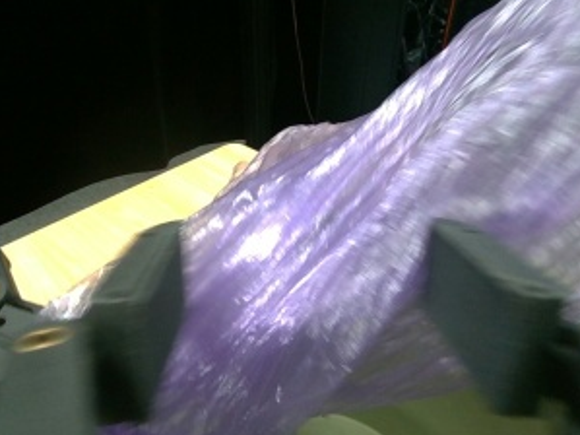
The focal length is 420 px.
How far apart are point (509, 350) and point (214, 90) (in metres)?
1.550

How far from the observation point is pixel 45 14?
39.43 inches

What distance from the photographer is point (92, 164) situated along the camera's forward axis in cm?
130.1

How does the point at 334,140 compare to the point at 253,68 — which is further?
the point at 253,68

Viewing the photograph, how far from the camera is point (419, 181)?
103 mm

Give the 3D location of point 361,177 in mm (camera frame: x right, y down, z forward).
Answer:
(19, -11, 113)

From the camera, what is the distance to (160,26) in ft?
4.050

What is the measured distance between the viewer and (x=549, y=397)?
0.073m

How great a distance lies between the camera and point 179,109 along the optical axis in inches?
56.98

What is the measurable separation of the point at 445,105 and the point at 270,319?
0.082m

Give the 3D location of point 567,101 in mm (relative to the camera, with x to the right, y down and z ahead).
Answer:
(70, -29, 109)

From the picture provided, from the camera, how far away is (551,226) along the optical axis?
0.342 feet

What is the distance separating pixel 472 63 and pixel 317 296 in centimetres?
9.3

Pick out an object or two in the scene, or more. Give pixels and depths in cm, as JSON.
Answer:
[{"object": "purple bag", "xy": [400, 224], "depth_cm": 9.9}]

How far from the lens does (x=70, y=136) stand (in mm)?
1205

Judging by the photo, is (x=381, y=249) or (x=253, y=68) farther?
(x=253, y=68)

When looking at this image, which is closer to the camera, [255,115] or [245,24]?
[245,24]
